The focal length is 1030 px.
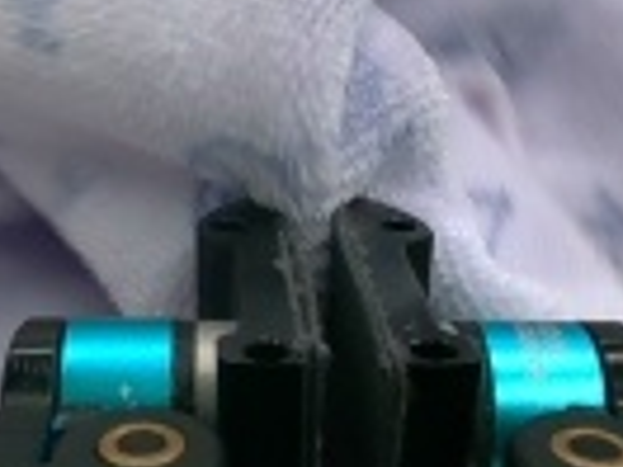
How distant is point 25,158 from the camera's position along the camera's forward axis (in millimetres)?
130

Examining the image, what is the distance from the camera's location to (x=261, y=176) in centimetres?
11.3

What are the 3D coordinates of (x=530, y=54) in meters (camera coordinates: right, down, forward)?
(0.036, -0.030, 0.174)

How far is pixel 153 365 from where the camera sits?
0.082m

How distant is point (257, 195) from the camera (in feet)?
0.376

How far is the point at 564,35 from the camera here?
0.577ft

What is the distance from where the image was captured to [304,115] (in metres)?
0.110

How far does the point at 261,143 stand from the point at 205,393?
37 mm

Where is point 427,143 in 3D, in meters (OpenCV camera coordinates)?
(0.014, -0.011, 0.127)

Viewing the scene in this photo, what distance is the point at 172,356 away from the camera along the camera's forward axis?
82 millimetres

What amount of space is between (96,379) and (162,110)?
0.042 m

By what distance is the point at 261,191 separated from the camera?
114mm

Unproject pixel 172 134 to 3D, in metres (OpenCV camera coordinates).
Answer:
(-0.016, -0.011, 0.116)

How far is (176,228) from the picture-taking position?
0.122 m
